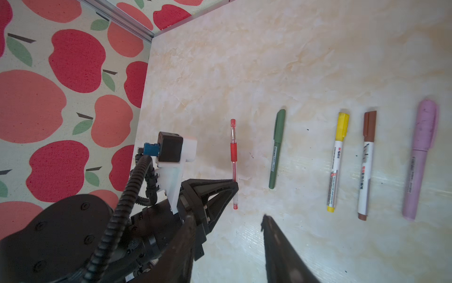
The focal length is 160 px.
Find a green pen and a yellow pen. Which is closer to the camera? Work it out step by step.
Green pen: at (281, 113), depth ≈ 29.1 cm
Yellow pen: at (342, 120), depth ≈ 23.7 cm
Comparison: 23.7 < 29.1
Closer to the camera: yellow pen
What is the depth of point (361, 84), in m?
0.238
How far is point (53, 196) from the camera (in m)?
0.501
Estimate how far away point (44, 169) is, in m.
0.480
